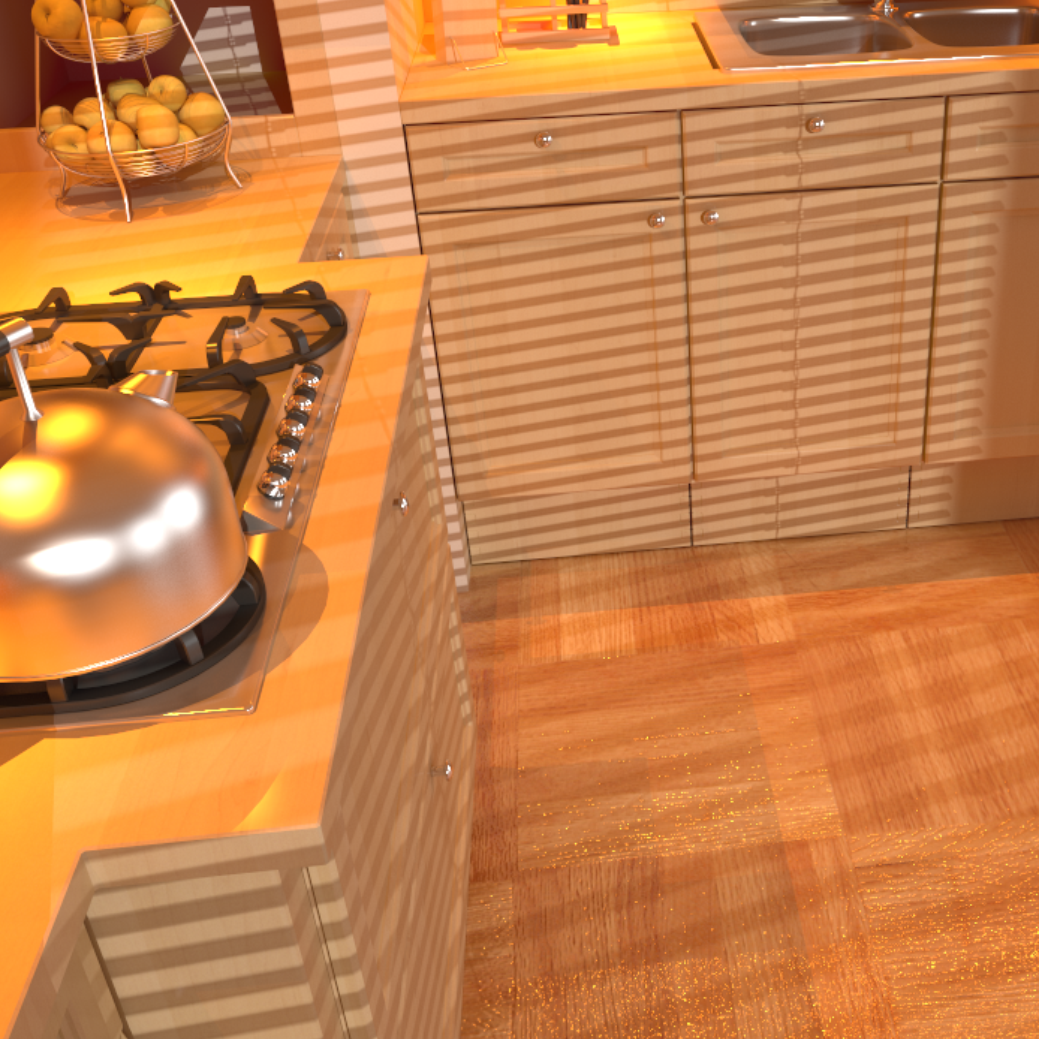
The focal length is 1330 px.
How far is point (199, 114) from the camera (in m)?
1.912
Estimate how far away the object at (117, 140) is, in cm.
186.1
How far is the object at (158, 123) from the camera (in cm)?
186.3
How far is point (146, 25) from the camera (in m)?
1.851
